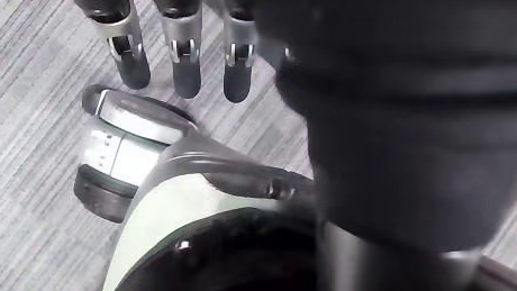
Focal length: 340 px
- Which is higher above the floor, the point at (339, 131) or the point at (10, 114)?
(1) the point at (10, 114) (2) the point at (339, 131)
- (2)
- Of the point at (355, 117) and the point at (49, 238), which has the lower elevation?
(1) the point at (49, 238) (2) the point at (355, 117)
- (1)
